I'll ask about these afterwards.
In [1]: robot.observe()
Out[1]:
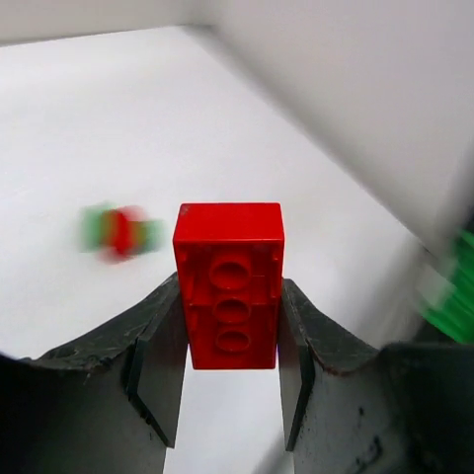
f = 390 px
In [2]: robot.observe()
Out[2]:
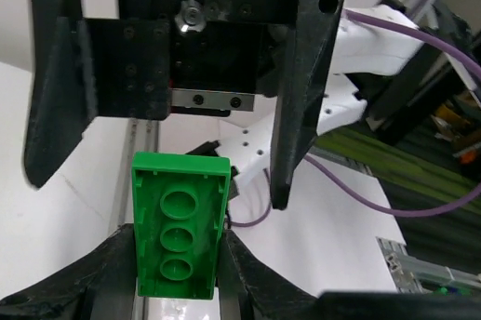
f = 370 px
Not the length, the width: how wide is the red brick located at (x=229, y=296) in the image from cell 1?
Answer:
1.2 inches
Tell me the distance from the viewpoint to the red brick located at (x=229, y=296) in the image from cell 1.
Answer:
4.8 inches
